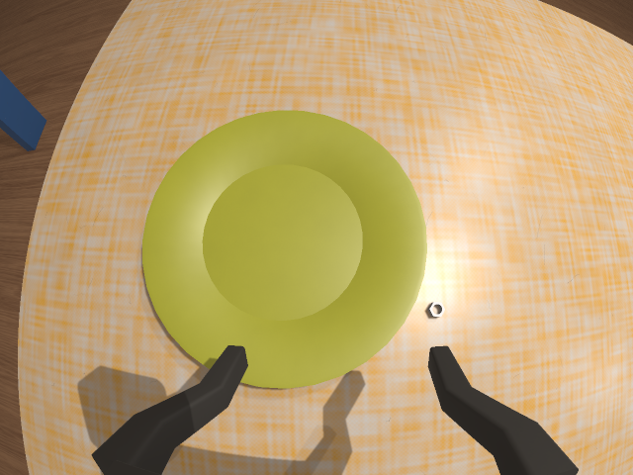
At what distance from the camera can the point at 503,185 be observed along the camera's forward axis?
236 millimetres

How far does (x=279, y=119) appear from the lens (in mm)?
233

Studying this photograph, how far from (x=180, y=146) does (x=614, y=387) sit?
422 millimetres

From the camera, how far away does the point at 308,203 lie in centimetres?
22.5

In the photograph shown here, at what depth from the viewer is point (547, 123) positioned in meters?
0.26

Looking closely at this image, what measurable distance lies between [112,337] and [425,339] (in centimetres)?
21.8

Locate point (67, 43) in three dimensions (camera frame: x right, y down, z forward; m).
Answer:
(-1.310, -0.974, 1.170)

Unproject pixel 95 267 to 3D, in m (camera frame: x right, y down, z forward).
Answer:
(-0.168, 0.022, 0.214)

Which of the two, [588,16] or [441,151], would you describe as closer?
[441,151]

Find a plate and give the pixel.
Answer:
[285, 247]

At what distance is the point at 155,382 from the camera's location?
0.631ft

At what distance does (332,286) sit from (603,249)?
0.25 meters

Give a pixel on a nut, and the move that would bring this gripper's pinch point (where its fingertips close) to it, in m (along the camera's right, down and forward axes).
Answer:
(440, 309), offset (0.074, -0.006, 0.067)

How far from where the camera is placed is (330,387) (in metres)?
0.19

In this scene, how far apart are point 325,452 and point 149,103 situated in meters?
0.31

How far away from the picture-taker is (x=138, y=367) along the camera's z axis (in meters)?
0.20

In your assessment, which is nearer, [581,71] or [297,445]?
[297,445]

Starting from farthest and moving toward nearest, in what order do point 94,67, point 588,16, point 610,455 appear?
point 588,16
point 94,67
point 610,455

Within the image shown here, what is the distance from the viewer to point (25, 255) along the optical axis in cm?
86.4
